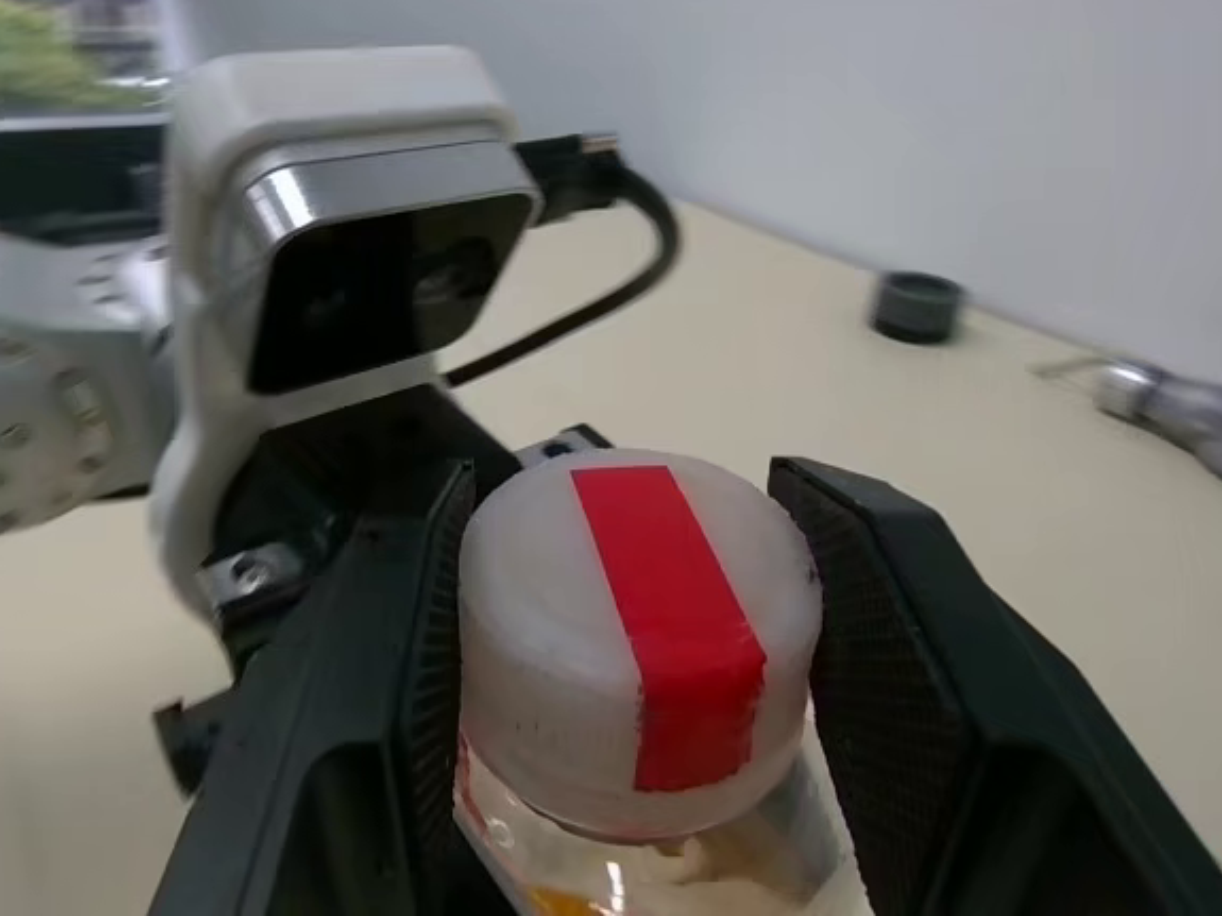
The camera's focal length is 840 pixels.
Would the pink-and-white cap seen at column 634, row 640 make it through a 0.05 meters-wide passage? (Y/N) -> Y.
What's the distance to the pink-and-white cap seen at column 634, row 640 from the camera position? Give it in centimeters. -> 7.5 centimeters.
